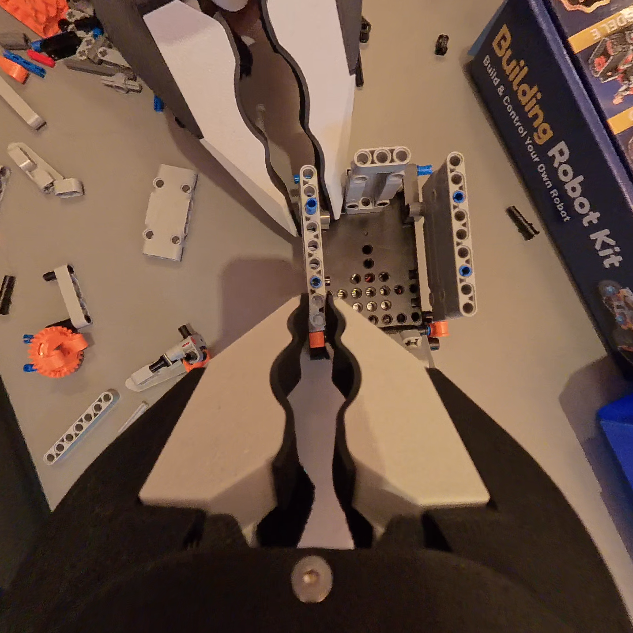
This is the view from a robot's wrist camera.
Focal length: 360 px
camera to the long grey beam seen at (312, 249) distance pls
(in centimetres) Its depth is about 15.6 cm.
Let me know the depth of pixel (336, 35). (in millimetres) 141 mm or so.
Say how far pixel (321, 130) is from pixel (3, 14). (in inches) roughly 9.4 in
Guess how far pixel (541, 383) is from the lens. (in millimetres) Its depth is about 223 mm.
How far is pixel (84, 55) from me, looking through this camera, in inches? It's about 9.0 in away.
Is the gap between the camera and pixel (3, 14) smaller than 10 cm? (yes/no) No
